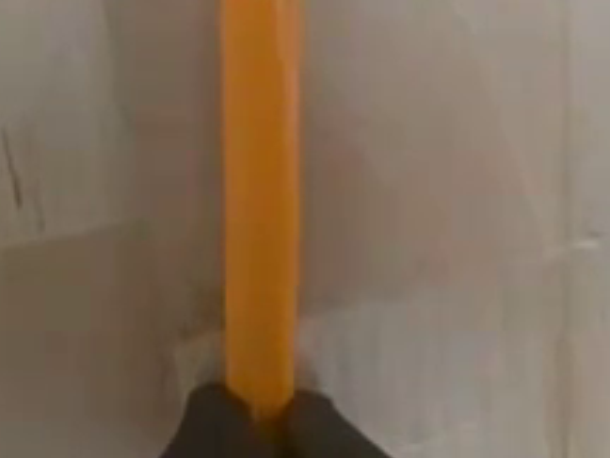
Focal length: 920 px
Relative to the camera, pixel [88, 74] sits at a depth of 7.5cm.
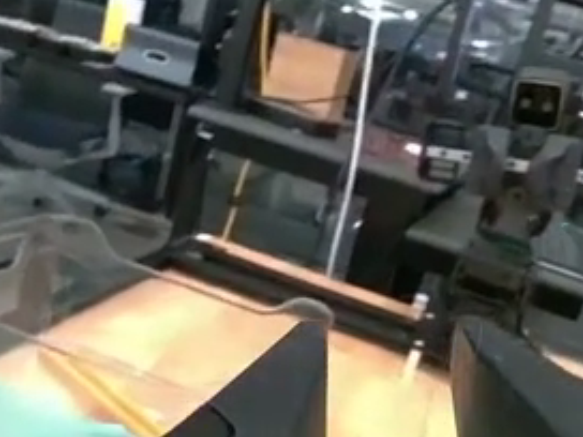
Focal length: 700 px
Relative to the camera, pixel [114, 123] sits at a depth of 349.9cm.
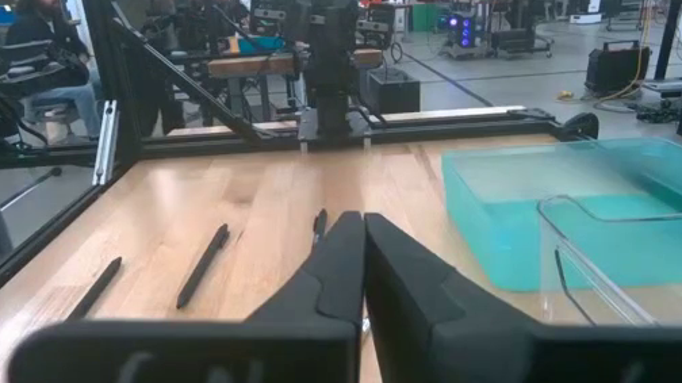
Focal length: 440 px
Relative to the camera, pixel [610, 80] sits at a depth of 405.3cm.
